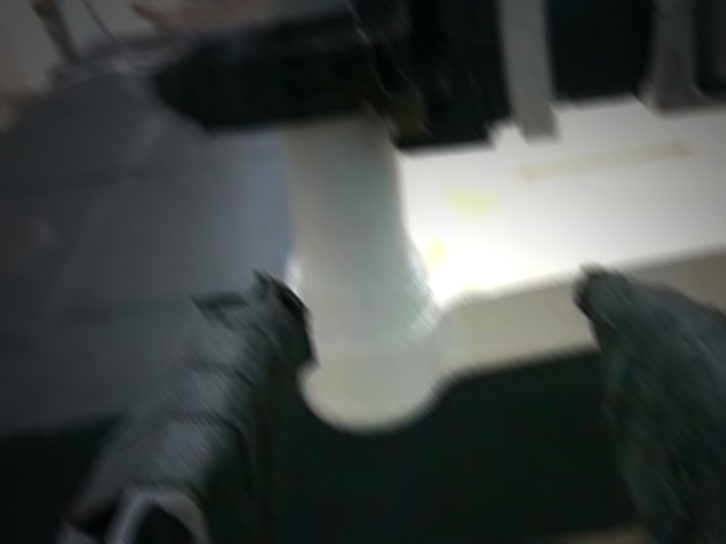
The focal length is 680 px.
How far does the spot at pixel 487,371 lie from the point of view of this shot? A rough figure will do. 23cm
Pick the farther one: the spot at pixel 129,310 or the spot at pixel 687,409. The spot at pixel 129,310
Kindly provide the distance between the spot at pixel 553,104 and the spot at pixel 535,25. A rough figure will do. 2cm
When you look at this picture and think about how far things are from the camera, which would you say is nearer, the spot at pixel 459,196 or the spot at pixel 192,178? The spot at pixel 459,196
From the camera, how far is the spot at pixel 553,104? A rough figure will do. 15cm
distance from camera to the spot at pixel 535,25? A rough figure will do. 14cm
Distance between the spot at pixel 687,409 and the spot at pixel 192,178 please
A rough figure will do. 41cm
